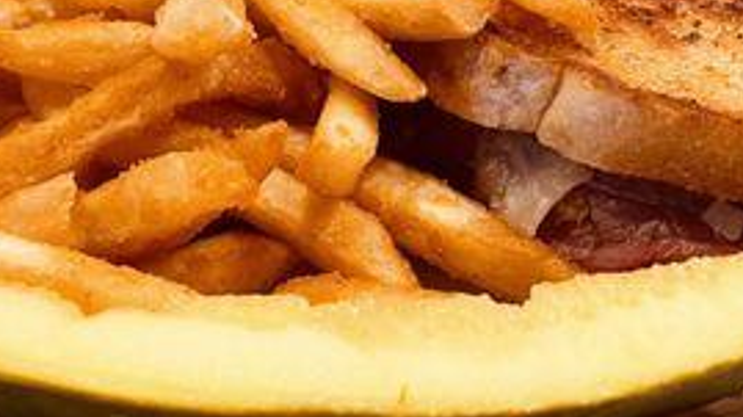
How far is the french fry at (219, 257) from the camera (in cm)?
22.8
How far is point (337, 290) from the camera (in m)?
0.21
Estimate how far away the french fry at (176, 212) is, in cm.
21.0
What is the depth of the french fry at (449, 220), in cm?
23.1
